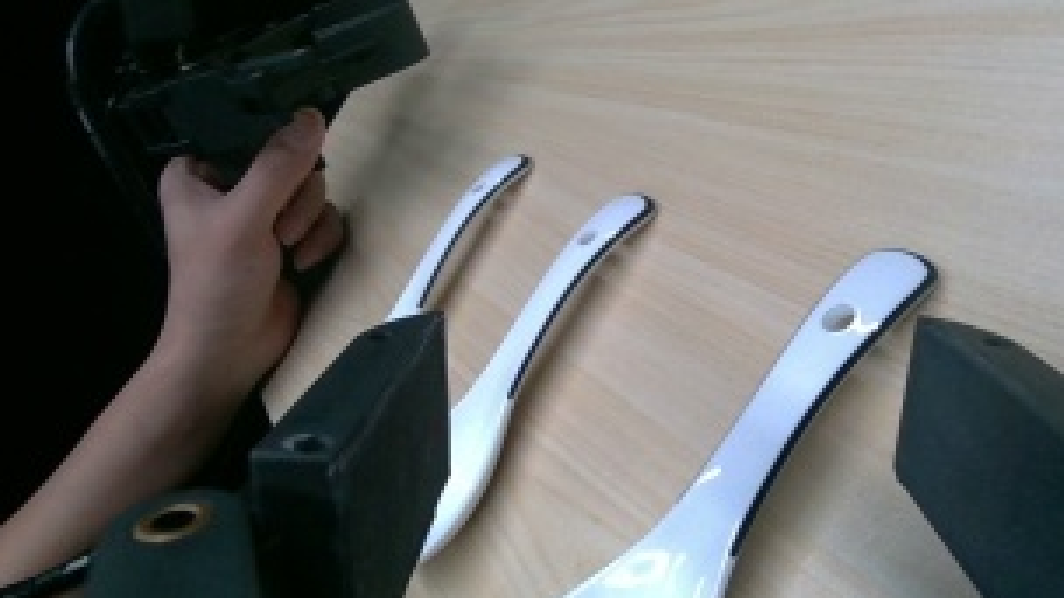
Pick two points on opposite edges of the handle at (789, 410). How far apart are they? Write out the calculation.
Physical size ~ 6.6 cm
Opposite edges: (707, 522), (904, 254)
Size in pixels = sqrt((904 - 707)**2 + (522 - 254)**2) = 333 px
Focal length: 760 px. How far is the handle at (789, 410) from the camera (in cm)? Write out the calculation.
Depth = focal length * physical size / size in pixels = 760 * 6.6 / 333 = 15.1 cm
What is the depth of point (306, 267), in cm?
37.1
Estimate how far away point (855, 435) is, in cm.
14.7
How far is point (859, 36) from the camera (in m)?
0.193
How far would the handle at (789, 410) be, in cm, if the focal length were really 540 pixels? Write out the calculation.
Depth = focal length * physical size / size in pixels = 540 * 6.6 / 333 = 10.7 cm
